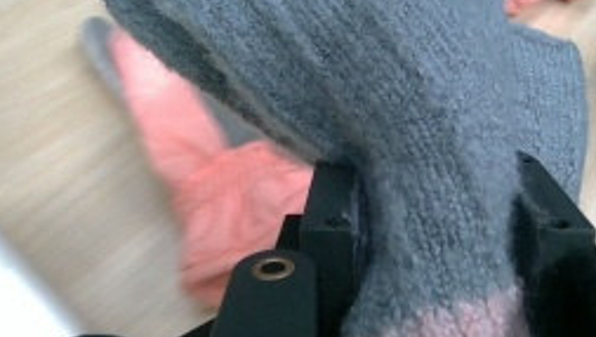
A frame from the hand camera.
sensor-to-point at (182, 38) distance - 4 in.
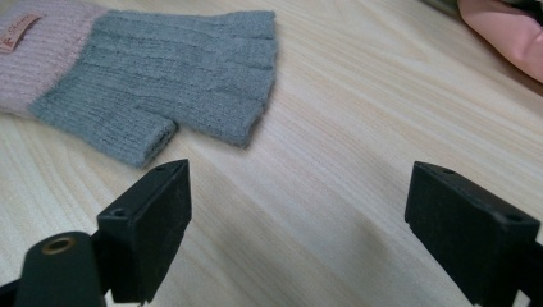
sensor-to-point at (256, 133) distance - 6 in.
